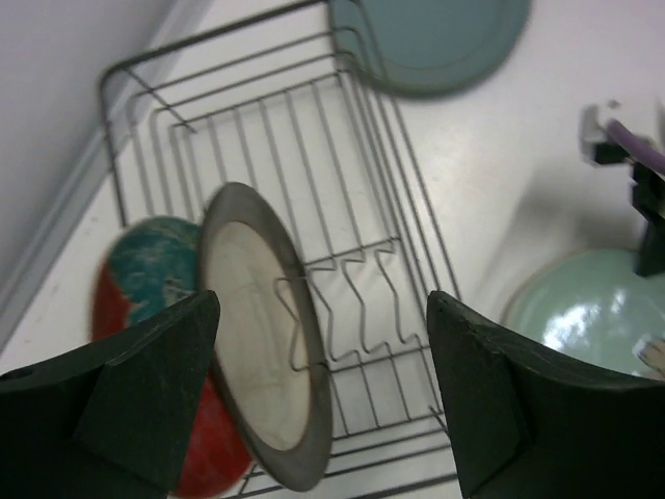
How far back from the lens is point x=500, y=274?
[A] 710 mm [B] 404 mm [C] 229 mm
B
Estimate the distance that separates point x=12, y=256 and point x=18, y=90.
[A] 95 mm [B] 67 mm [C] 134 mm [D] 190 mm
D
Depth comparison between point x=12, y=256 and point x=424, y=419: which is farther?
[A] point x=12, y=256 [B] point x=424, y=419
A
